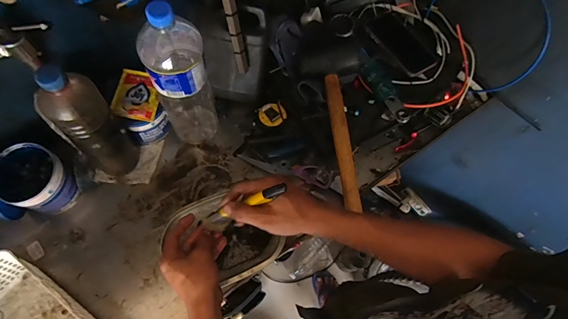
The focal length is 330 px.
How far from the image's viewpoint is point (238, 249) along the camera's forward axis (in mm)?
604

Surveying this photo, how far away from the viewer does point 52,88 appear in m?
0.400

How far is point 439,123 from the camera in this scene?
69.0cm

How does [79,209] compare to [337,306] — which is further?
[79,209]

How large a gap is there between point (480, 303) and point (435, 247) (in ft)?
0.359

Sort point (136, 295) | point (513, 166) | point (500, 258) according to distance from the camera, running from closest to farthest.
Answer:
point (500, 258) → point (136, 295) → point (513, 166)

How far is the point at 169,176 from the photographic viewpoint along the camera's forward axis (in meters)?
0.642

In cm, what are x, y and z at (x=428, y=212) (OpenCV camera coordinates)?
(51.2, 18.8, 119.5)

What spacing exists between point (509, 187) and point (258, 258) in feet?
2.147

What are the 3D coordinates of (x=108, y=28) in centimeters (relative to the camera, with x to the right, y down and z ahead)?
(-28.6, -21.2, 54.6)

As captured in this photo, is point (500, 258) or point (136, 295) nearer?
point (500, 258)

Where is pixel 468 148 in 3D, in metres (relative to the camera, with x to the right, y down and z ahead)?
(0.463, -0.026, 0.854)

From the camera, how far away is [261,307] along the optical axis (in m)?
1.338

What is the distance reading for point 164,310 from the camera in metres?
0.551

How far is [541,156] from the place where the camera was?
0.708 meters

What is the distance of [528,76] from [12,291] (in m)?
1.005

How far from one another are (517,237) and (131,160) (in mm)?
979

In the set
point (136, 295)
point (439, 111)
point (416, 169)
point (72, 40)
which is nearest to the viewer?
point (72, 40)

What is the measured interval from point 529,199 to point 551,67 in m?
0.331

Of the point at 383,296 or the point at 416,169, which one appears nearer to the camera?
the point at 383,296

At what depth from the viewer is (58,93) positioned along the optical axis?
0.416m

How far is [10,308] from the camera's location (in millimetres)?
527

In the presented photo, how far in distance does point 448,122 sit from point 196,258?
1.809 feet
